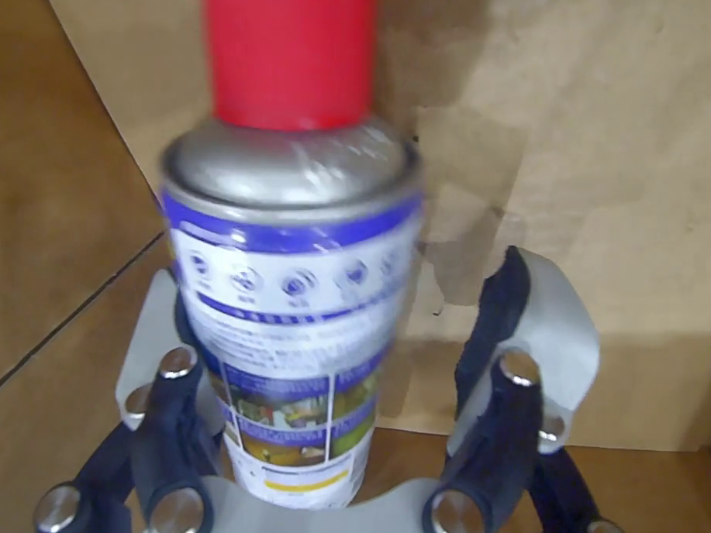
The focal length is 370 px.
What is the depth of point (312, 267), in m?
0.069
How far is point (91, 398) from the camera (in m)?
0.118
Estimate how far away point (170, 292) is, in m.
0.103
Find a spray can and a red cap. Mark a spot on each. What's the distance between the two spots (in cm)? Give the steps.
Spray can: pixel (293, 200), depth: about 6.6 cm
Red cap: pixel (289, 26), depth: about 6.3 cm
Offset across the image: about 3.0 cm
Depth offset = 6.6 - 6.3 = 0.3 cm
Distance = sqrt(offset across the image^2 + depth offset^2) = sqrt(3.0^2 + 0.3^2) = 3.0 cm
